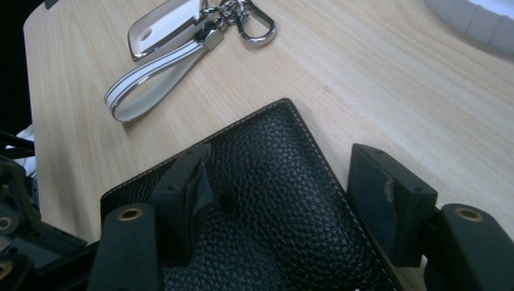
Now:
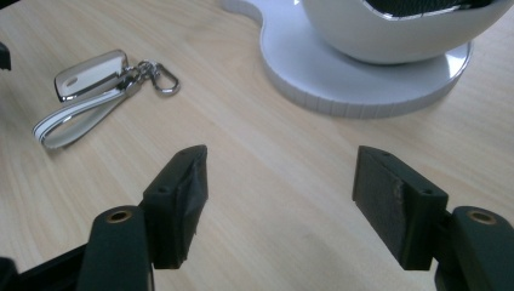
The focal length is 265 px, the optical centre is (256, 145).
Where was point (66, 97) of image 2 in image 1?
[139, 55]
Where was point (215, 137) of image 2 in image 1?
[330, 110]
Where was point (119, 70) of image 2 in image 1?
[197, 15]
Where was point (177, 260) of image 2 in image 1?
on the gripper
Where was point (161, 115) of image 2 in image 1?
[250, 76]
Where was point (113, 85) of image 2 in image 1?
[190, 35]
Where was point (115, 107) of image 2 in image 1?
[193, 65]
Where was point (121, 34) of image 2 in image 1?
out of view
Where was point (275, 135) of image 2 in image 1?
[447, 112]
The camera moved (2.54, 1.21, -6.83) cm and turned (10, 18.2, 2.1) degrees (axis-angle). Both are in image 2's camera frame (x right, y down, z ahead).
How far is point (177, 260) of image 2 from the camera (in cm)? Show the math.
In image 1: it moves with the camera, so can't triangulate
Depth ≈ 6.9 cm
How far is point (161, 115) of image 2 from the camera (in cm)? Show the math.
In image 1: (250, 76)
Lens distortion: small
Without the rotation = (250, 76) rotated by (-10, -18.2, -2.1) degrees = (162, 123)
Shift in y = 123 - 115 = 8 px, too small to triangulate
Depth ≈ 21.5 cm
